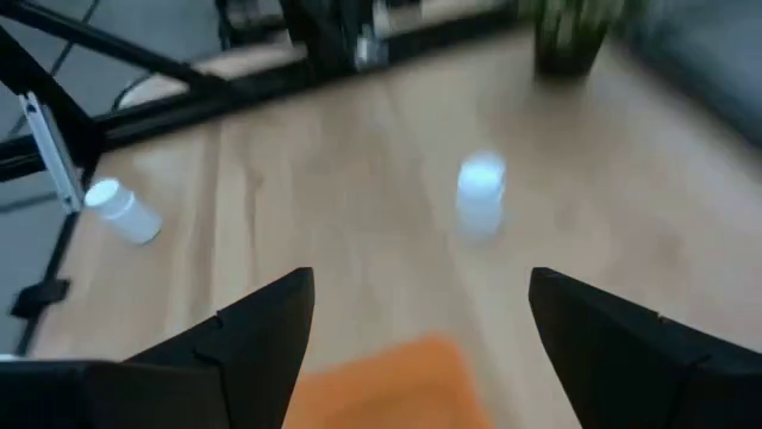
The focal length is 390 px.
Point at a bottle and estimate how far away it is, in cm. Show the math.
Position in the image: (133, 219)
Opposite edges: (111, 225), (135, 197)
Size in pixels = sqrt((135 - 111)^2 + (225 - 197)^2) = 37 px
Actual size ≈ 3.7 cm
Distance = focal length * actual size / size in pixels = 390 * 3.7 / 37 = 39.0 cm
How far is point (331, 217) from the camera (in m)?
0.418
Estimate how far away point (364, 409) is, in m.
0.294
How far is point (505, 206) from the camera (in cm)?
39.7
